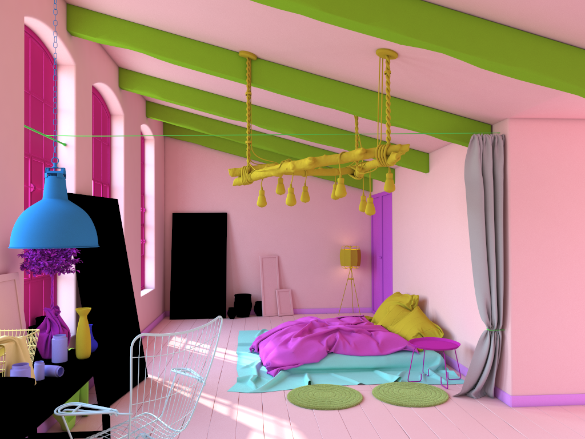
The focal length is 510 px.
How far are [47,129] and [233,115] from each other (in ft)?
8.93

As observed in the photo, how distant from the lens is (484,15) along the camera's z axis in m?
3.37

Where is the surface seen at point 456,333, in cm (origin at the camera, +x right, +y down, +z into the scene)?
(211, 139, 652)

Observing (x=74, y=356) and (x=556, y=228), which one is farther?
(x=556, y=228)

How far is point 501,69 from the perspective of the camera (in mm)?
3474

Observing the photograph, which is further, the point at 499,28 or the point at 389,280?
the point at 389,280

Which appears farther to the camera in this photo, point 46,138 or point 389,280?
point 389,280

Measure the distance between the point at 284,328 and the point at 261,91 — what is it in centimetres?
339

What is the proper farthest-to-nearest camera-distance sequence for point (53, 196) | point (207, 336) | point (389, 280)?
point (389, 280)
point (207, 336)
point (53, 196)

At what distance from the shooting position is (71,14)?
5168mm

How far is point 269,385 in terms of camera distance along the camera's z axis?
228 inches

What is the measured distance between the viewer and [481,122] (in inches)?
216

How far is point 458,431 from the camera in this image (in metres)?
4.49

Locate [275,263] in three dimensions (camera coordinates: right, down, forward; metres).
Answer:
(-0.36, 0.83, 10.92)

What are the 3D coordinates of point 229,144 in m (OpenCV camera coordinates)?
(-1.34, -1.73, 10.81)

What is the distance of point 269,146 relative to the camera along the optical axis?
9.15 metres

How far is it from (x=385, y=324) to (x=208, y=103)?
13.4ft

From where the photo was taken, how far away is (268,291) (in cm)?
1076

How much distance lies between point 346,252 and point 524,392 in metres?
5.73

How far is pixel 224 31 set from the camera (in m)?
4.81

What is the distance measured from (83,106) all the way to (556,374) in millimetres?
5811

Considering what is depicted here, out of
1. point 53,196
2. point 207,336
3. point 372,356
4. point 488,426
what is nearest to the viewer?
point 53,196

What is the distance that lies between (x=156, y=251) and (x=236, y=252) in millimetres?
1792
